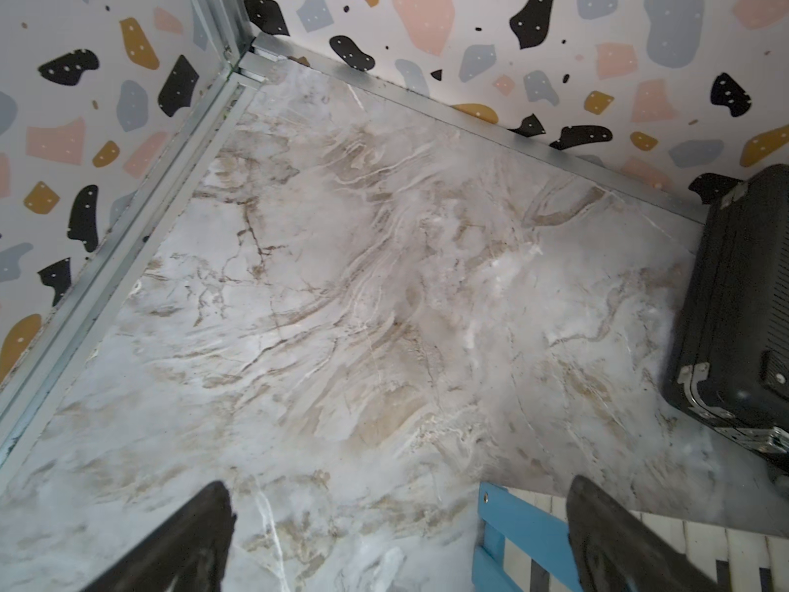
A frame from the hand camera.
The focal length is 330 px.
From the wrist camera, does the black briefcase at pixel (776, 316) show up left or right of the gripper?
Right
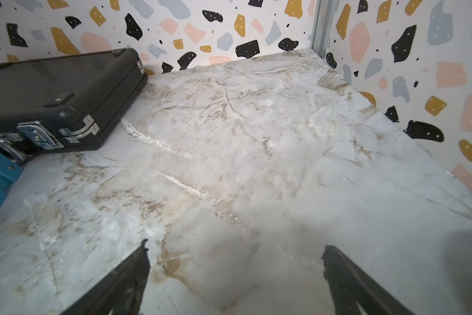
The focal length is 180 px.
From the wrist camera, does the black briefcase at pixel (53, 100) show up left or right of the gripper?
Left
